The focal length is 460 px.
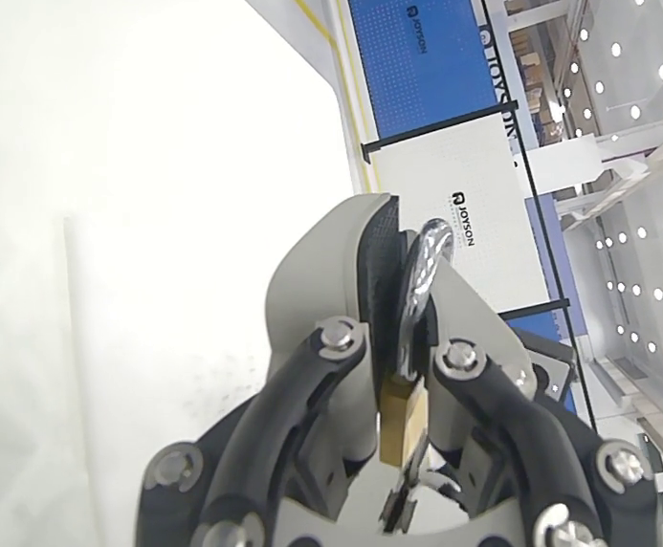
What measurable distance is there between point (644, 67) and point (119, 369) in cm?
644.8

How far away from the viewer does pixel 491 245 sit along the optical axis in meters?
3.020

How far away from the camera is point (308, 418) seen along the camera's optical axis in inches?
3.35

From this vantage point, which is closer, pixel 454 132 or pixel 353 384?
pixel 353 384

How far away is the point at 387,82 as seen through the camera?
324.3 centimetres

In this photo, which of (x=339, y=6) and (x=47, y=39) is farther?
(x=339, y=6)

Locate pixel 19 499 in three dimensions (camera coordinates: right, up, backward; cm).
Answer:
(-13.9, -10.1, -22.6)

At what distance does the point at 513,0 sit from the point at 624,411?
5778 mm

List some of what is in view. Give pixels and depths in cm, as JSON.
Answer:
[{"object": "silver shackle", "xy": [421, 275], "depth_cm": 11.0}]

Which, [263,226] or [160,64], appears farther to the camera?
[263,226]

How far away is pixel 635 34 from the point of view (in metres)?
4.717

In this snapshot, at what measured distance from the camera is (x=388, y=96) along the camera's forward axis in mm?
3251

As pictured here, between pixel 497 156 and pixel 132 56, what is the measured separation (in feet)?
9.940

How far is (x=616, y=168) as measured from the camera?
16.374 feet

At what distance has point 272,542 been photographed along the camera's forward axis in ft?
0.214

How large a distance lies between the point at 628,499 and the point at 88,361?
27.0 centimetres

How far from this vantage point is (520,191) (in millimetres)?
2947

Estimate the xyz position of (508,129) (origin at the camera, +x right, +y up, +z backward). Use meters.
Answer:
(1.237, 1.015, -3.021)
